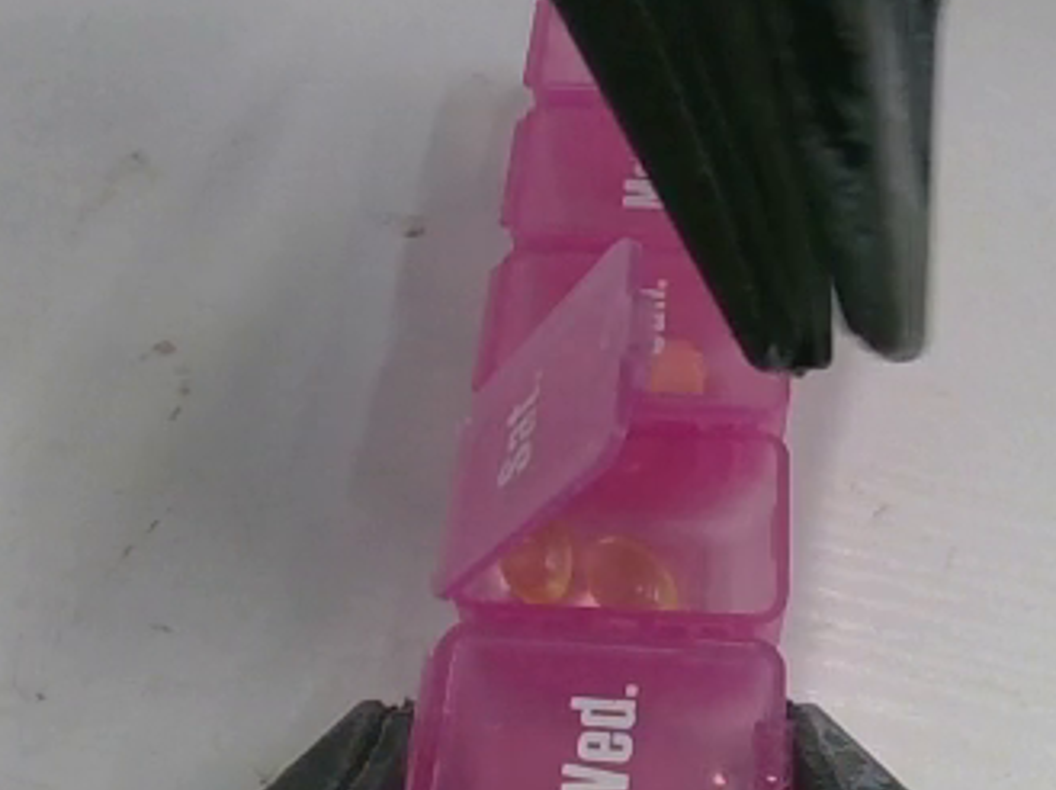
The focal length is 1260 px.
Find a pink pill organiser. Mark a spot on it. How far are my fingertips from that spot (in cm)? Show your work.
Where the fingertips would meet: at (602, 737), depth ≈ 14.9 cm
Pink pill organiser: at (595, 765), depth ≈ 13.0 cm
Forward = object depth − fingertip depth = 13.0 − 14.9 = -1.9 cm
Right of the fingertips ≈ -0.1 cm
Down from the fingertips ≈ 0.1 cm
Straight-line distance = √(forward² + right² + down²) = √((-1.9)² + (-0.1)² + 0.1²) = 1.9 cm
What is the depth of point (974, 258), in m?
0.195
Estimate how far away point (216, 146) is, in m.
0.210
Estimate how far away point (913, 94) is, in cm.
9.3
